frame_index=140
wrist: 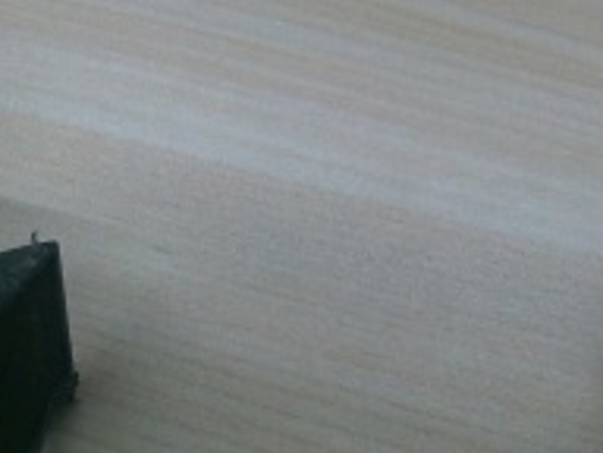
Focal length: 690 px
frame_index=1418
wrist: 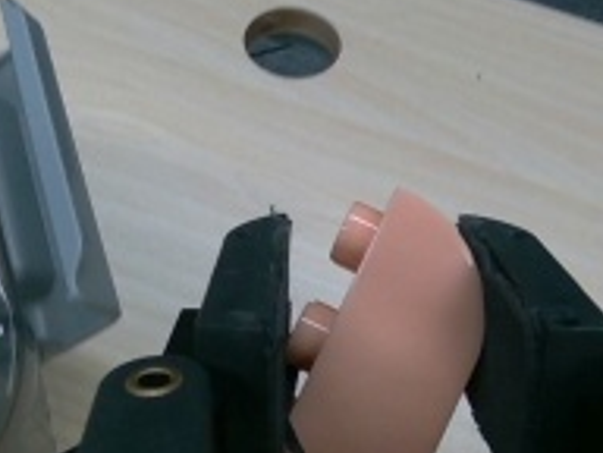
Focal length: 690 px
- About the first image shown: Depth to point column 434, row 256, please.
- 10.9 centimetres
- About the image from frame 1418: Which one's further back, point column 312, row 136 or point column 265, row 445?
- point column 312, row 136
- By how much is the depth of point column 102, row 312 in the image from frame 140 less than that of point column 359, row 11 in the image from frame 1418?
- 26.0 centimetres
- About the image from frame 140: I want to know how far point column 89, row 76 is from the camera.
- 12.7 centimetres
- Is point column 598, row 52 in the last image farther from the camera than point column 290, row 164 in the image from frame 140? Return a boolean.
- true
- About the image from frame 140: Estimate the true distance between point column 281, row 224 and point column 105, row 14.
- 5.8 centimetres
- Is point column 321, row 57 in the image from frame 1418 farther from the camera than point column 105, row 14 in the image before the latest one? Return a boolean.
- true
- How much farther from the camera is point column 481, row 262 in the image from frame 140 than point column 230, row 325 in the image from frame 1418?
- 3.4 centimetres
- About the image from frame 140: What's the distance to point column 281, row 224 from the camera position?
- 11.2 centimetres
